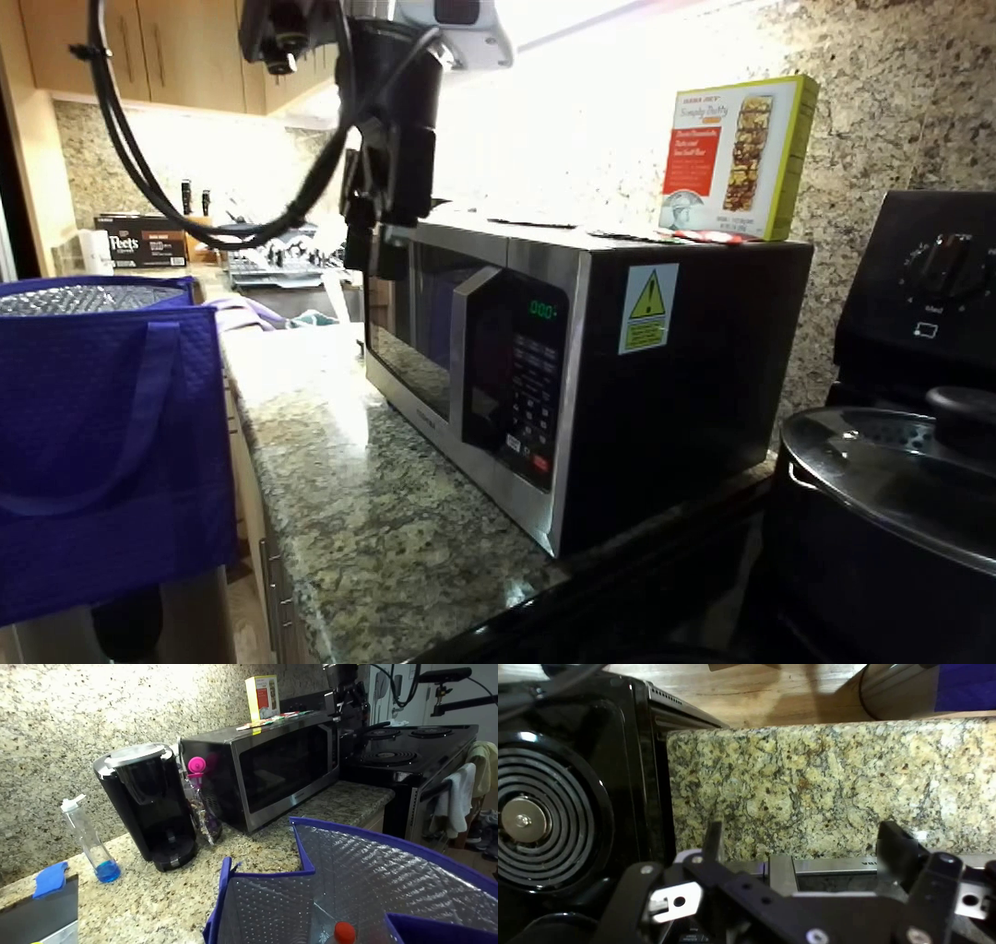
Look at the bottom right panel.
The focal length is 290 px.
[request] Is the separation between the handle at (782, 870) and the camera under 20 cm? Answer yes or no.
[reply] No
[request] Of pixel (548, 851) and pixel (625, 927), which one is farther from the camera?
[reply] Pixel (548, 851)
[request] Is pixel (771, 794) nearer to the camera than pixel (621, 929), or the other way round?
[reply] Pixel (621, 929)
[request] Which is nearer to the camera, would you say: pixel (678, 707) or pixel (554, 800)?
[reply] Pixel (554, 800)
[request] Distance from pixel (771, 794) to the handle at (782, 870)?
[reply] 15.0 cm
